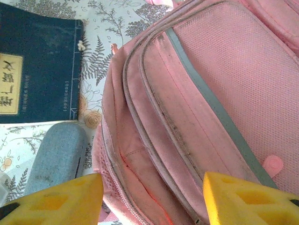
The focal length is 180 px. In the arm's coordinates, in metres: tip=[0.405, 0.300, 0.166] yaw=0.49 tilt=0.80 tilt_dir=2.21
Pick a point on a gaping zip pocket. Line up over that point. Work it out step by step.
Gaping zip pocket: at (140, 164)
Spot straight below the gripper: (165, 180)
Offset right in the picture: about -0.025 m
Offset up in the picture: about 0.017 m
Picture right, in the arm's axes = (cos(yaw), sin(yaw)) = (cos(0.49), sin(0.49)) = (0.882, 0.471)
Picture up, in the arm's axes = (-sin(yaw), cos(yaw)) = (-0.471, 0.882)
Move = offset right * picture right + offset up * picture up = -0.025 * (0.882, 0.471) + 0.017 * (-0.471, 0.882) = (-0.030, 0.003) m
Goal = tip + move = (0.405, 0.300) + (-0.030, 0.003) = (0.375, 0.303) m
Length of the move = sqrt((-0.030)^2 + 0.003^2) = 0.030 m
Lined up to begin with (within 0.02 m)? 0.030 >= 0.02, so no
